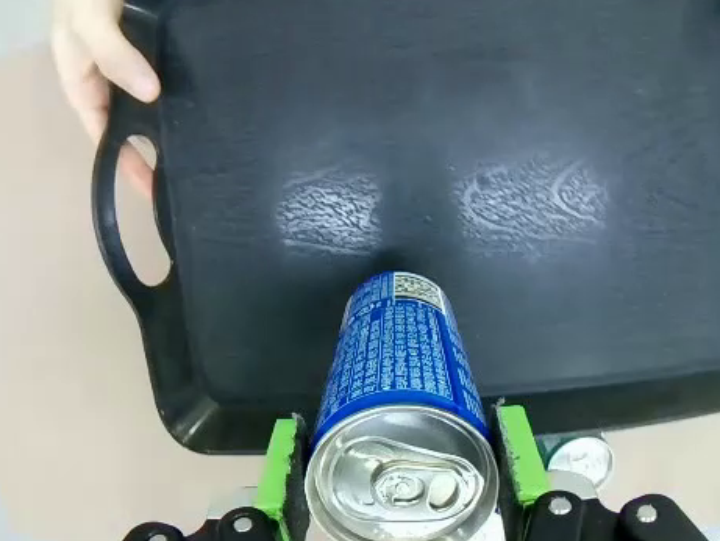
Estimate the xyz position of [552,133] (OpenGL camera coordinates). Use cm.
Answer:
(10.7, 7.7, -29.8)

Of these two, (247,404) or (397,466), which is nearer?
(397,466)

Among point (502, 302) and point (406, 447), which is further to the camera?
point (502, 302)

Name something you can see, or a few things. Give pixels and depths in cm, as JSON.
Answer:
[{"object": "tray", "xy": [514, 96], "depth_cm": 29.5}, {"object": "can", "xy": [400, 377], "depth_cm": 14.5}]

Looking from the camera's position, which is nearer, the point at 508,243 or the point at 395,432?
the point at 395,432

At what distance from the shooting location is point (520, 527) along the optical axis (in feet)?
0.351

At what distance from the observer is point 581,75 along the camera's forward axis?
29.0cm

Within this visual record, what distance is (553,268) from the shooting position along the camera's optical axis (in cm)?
31.3

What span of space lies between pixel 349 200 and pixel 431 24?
0.110 metres

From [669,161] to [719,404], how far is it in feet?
0.498

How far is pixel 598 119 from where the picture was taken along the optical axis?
0.964 ft

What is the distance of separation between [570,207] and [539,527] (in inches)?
9.52

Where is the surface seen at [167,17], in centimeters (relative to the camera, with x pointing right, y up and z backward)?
(-11.3, 15.0, -30.0)

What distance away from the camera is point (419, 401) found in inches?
5.14

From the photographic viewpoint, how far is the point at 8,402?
22.27 inches

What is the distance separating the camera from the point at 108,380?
1.792 feet

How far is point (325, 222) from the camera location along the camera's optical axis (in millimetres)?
318

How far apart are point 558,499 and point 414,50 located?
0.254 m
